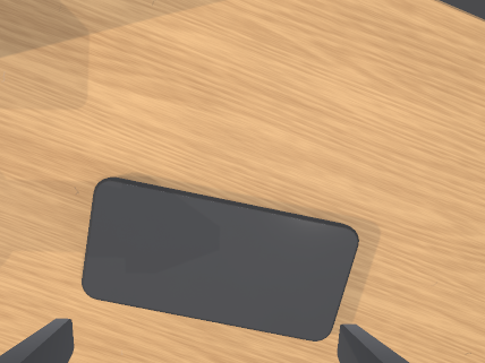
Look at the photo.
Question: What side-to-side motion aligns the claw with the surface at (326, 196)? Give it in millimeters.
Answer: Roughly 70 millimeters right.

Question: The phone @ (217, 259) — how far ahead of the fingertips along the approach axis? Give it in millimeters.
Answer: Something like 102 millimeters.

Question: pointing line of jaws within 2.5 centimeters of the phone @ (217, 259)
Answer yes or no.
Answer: yes

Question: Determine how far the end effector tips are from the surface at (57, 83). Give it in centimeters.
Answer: The surface at (57, 83) is 16.7 centimeters away.

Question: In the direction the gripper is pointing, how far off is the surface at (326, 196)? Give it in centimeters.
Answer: I'd say 11.1 centimeters.

